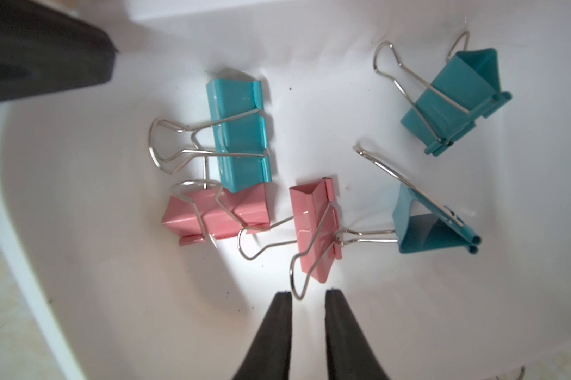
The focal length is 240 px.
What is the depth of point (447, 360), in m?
0.117
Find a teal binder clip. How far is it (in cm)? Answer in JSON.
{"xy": [464, 94], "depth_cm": 10.7}
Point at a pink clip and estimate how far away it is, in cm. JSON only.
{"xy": [311, 197], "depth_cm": 13.1}
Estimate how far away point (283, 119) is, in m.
0.137
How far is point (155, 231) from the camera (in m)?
0.123
